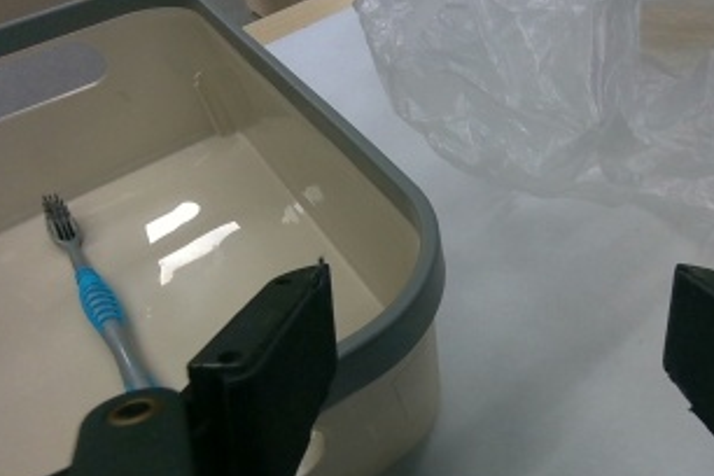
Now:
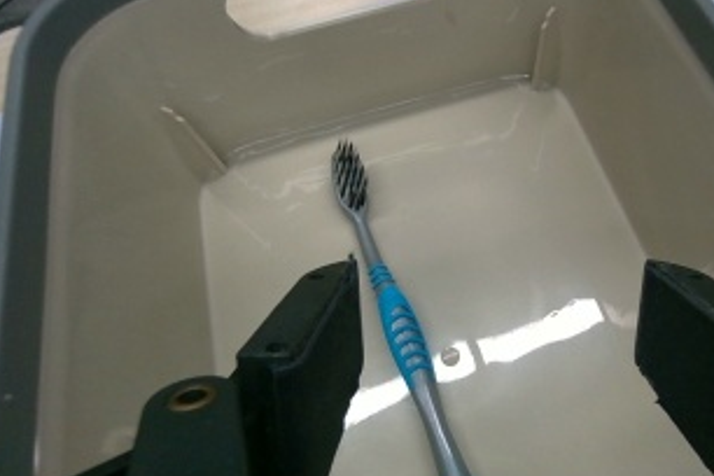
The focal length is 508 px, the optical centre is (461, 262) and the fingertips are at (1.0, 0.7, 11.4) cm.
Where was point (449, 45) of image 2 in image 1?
[133, 117]
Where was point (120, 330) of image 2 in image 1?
out of view
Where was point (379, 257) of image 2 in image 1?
[85, 263]
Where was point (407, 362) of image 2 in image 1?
[98, 316]
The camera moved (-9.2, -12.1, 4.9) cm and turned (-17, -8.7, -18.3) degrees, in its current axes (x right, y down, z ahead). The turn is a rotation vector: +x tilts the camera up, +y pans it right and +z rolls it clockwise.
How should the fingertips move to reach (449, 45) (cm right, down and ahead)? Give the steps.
In image 1: (133, 117)
Lens distortion: small
With the camera's turn undone = (133, 117) rotated by (17, 8.7, 18.3) degrees = (278, -143)
Parallax in y = -143 - 45 = -188 px
Pixels from centre = -143 - 262 = -405 px
Depth = (focal length * move down - pixels from centre * move ahead) / parallax = (508 * (-12.1) - (-405) * 4.9) / (-188) = (-6146.8 - (-1984.5)) / (-188) = -4162.3 / (-188) = 22.1 cm
Right of the camera = (x - centre x) * depth / focal length = (449 - 461) * 22.1 / 508 = -0.5 cm
Down from the camera = (y - centre y) * depth / focal length = (45 - 262) * 22.1 / 508 = -9.4 cm
Offset = (right, down, depth) - fingertips = (-0.5, -9.4, 22.1) - (1.0, 0.7, 11.4) = (-1.5, -10.1, 10.7) cm
Would closing now pinch that exact spot? no
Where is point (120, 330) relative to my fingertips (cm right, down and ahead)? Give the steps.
In image 1: out of view, so can't triangulate
Estimated depth ~ 15.0 cm
Right of the camera = (x - centre x) * depth / focal length = (120 - 461) * 15.0 / 508 = -10.1 cm
Down from the camera = (y - centre y) * depth / focal length = (330 - 262) * 15.0 / 508 = 2.0 cm
Offset = (right, down, depth) - fingertips = (-10.1, 2.0, 15.0) - (1.0, 0.7, 11.4) = (-11.1, 1.3, 3.6) cm
Would closing now pinch that exact spot? no
